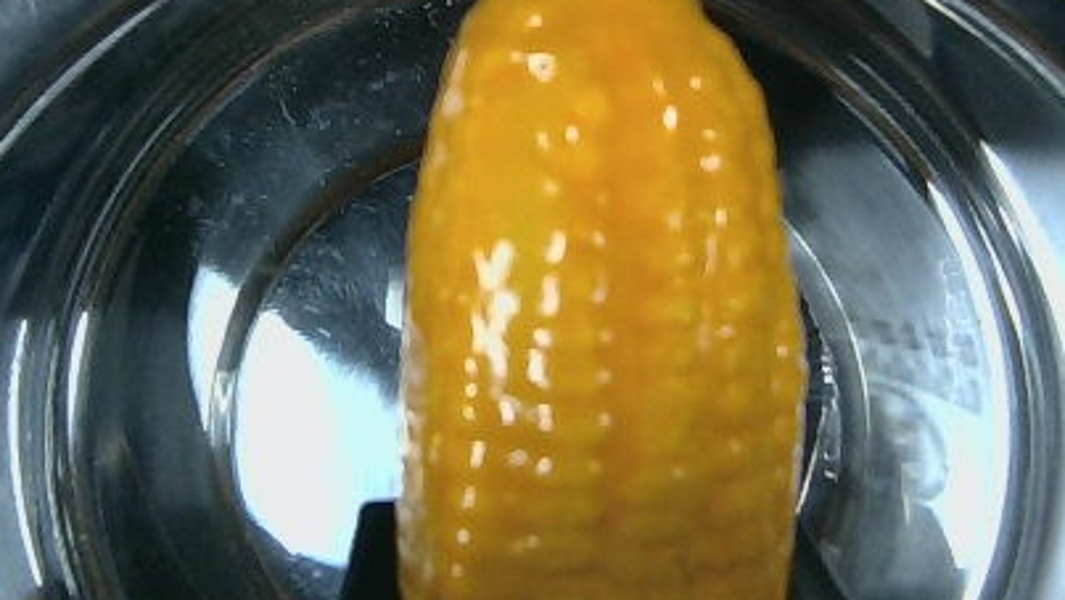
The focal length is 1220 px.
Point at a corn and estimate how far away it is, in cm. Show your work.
Location: (603, 379)
Edge pixels: (409, 333), (802, 341)
Size in the image = √((802 - 409)² + (341 - 333)²) = 393 px
True size ≈ 4.2 cm
Depth = focal length · true size / size in the image = 1220 · 4.2 / 393 = 13.0 cm
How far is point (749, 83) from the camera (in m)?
0.139
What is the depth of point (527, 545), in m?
0.121
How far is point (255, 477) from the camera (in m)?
0.249
